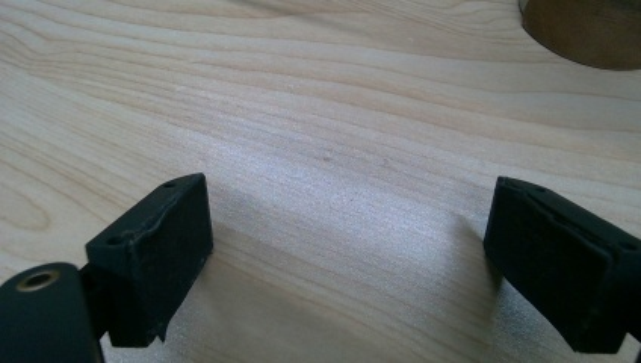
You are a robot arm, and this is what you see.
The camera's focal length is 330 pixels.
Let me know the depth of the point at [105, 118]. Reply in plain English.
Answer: It's about 0.121 m away.
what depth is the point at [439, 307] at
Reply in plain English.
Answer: Looks like 0.092 m.
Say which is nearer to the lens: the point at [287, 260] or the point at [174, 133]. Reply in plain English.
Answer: the point at [287, 260]
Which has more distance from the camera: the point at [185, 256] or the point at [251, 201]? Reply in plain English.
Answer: the point at [251, 201]
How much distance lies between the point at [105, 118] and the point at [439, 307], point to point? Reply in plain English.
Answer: I'd say 0.130 m.
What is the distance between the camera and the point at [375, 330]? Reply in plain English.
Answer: The depth is 0.089 m.
